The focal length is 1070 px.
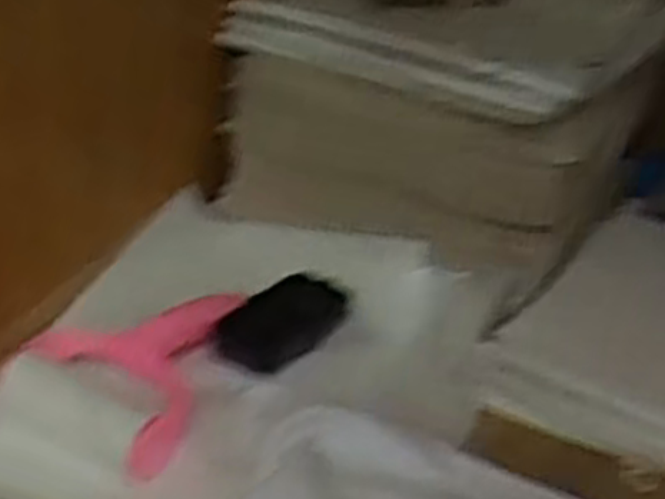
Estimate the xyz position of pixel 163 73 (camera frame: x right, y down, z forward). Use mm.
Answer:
(-144, -150, 914)

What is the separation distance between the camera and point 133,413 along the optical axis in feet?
2.065

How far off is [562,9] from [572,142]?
7.00 inches

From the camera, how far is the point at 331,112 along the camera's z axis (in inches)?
30.71

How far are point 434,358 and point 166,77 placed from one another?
35.4 cm

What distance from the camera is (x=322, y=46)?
0.796m

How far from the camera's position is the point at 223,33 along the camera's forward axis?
0.810m

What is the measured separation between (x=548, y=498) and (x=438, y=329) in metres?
0.159

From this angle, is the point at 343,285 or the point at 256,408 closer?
the point at 256,408

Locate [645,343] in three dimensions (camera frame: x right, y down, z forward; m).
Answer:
(0.225, 0.068, 0.786)

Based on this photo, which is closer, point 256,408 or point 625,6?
point 256,408

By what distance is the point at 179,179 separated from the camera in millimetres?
1072

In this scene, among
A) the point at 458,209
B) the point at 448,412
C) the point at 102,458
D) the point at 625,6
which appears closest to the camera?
the point at 102,458

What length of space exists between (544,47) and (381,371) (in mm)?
307

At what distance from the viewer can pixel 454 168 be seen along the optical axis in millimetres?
753

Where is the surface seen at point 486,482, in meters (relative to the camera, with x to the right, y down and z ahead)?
(0.091, 0.138, 0.639)

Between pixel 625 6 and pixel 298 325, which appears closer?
pixel 298 325

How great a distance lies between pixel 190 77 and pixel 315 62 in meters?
0.148

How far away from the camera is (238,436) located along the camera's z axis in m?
0.615

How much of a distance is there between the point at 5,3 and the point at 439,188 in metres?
0.396

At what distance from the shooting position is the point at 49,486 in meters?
0.591

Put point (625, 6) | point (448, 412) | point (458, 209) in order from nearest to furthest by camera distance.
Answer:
1. point (448, 412)
2. point (458, 209)
3. point (625, 6)

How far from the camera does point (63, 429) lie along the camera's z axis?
2.026 feet
